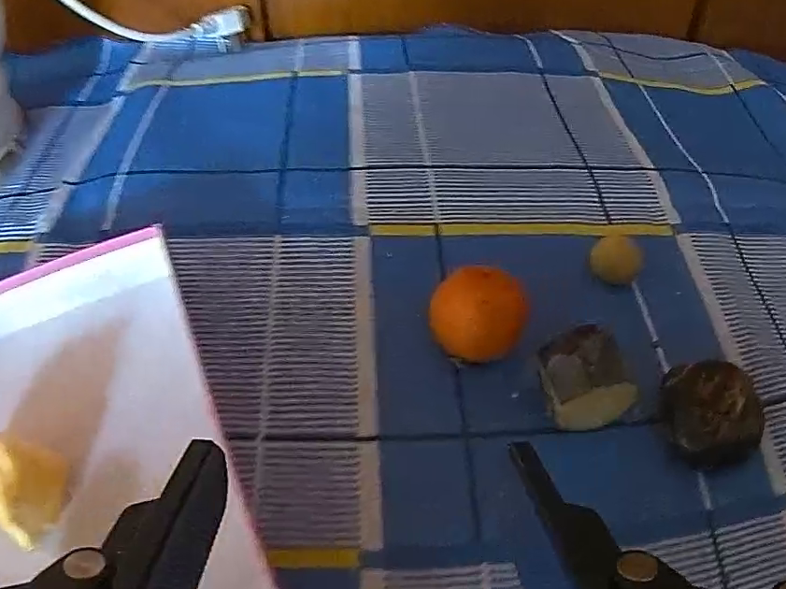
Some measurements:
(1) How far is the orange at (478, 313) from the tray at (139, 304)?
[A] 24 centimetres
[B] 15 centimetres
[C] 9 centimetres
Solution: B
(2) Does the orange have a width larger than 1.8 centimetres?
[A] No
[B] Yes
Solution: B
